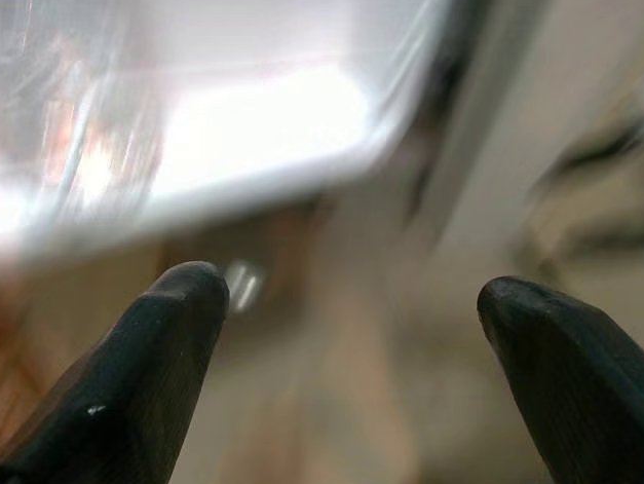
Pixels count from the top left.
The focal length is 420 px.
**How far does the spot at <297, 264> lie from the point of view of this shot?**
103.9 cm

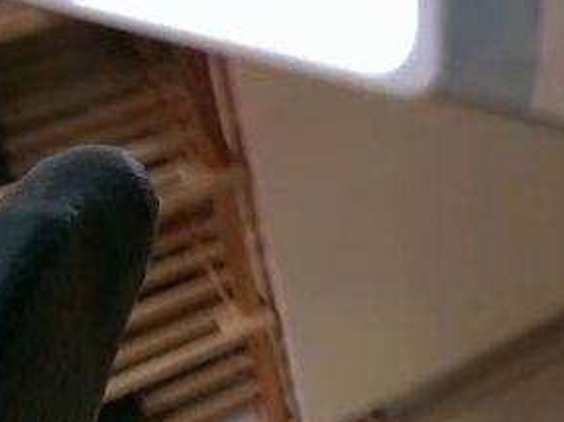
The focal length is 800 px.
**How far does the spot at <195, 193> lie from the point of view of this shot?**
67.0 cm

